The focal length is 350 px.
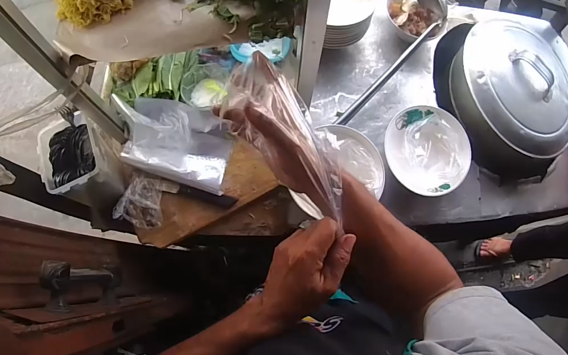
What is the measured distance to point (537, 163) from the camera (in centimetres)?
66.4

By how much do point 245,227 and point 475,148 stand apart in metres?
0.49

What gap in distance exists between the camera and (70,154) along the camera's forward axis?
490 mm

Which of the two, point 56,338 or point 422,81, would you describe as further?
point 422,81

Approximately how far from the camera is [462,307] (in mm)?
321

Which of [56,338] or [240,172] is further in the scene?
[240,172]

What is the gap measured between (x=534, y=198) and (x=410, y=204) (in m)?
0.35

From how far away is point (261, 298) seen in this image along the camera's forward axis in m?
0.40

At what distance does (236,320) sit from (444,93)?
0.64 meters

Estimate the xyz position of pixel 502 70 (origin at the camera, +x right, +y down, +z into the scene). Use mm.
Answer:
(469, -208, 611)

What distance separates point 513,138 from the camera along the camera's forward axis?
0.59m

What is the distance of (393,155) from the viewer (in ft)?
2.05

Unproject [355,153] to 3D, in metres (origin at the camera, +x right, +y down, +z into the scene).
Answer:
(0.131, -0.041, 0.629)

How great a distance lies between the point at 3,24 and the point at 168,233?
1.478 feet

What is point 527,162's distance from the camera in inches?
26.00

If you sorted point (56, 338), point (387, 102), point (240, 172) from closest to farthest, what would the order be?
1. point (56, 338)
2. point (240, 172)
3. point (387, 102)

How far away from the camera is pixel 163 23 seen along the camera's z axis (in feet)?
1.34

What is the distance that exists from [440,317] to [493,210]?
44.0 cm

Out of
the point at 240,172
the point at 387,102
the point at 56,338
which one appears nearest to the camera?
the point at 56,338

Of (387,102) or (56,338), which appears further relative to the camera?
(387,102)

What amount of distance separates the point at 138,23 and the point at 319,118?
1.330 feet

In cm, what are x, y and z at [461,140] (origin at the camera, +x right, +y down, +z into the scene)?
(34.2, -6.3, 60.9)

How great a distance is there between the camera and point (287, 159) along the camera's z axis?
0.36 m
